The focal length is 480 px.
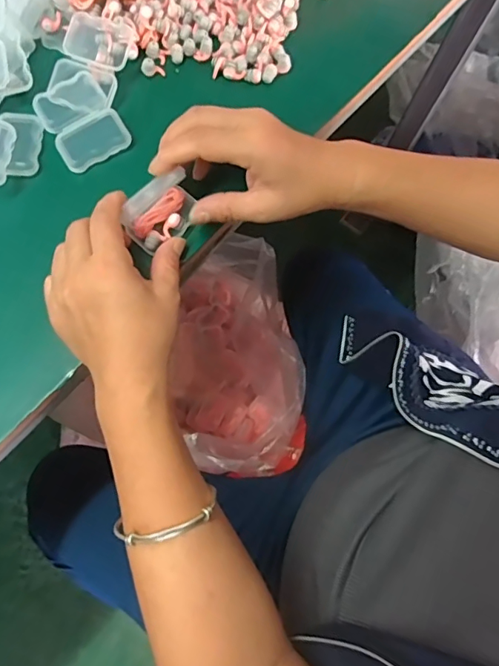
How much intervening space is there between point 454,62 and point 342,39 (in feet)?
1.391

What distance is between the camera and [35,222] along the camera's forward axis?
1.220 feet

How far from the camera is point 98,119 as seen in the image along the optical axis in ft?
1.224

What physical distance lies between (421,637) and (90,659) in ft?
2.898

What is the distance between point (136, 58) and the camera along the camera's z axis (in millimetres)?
410

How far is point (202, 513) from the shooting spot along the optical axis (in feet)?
0.900

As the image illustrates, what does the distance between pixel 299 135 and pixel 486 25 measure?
618 millimetres

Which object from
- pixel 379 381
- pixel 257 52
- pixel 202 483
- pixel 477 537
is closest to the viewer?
pixel 477 537

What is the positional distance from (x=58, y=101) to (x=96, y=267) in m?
0.185

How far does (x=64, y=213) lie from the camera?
37.9 cm

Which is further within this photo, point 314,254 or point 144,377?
point 314,254

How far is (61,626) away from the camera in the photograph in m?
0.892

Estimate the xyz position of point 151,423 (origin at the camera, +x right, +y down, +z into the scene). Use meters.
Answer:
(-0.060, 0.053, 0.282)

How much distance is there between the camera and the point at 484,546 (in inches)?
9.82

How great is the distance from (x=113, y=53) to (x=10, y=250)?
0.190 metres

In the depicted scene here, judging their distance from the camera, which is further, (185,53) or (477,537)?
(185,53)

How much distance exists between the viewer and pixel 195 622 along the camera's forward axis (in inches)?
9.80

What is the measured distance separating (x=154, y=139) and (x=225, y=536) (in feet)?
0.995

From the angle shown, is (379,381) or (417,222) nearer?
(417,222)

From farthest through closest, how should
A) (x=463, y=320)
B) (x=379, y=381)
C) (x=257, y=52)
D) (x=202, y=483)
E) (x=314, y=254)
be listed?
(x=463, y=320), (x=314, y=254), (x=379, y=381), (x=257, y=52), (x=202, y=483)

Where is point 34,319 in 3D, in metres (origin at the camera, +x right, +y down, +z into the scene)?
(-0.172, -0.011, 0.368)

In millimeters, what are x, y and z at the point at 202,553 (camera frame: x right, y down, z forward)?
(-28, 121, 264)

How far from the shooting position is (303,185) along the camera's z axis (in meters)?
0.333
